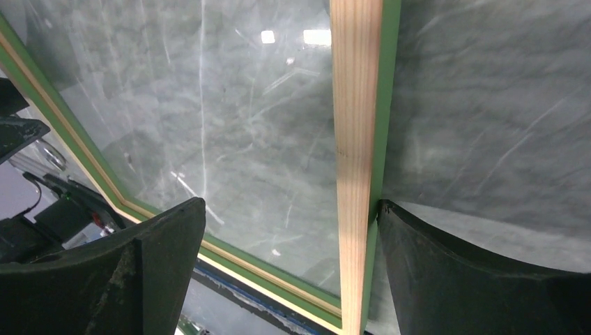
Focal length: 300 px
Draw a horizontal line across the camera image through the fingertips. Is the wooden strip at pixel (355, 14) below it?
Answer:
No.
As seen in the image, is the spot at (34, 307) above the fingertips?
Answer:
No.
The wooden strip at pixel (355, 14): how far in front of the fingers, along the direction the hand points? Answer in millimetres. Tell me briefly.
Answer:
10 millimetres ahead.
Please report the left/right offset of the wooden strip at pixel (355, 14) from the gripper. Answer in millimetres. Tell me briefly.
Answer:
22 millimetres right, approximately.
